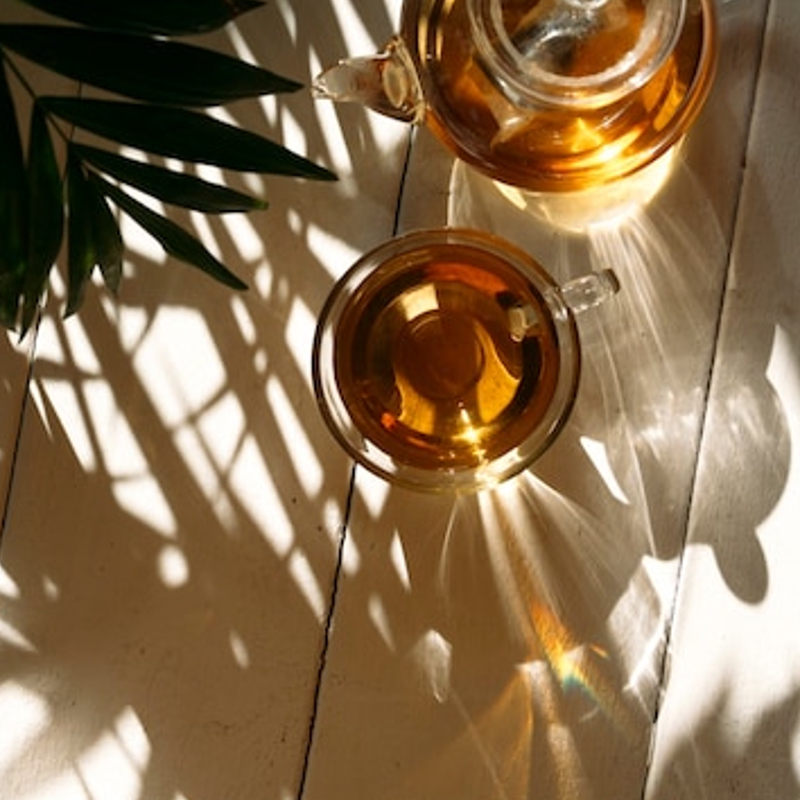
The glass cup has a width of 10 cm.
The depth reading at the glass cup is 93 cm.
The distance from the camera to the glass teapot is 88 cm.
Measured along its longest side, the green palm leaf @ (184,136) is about 10 cm.
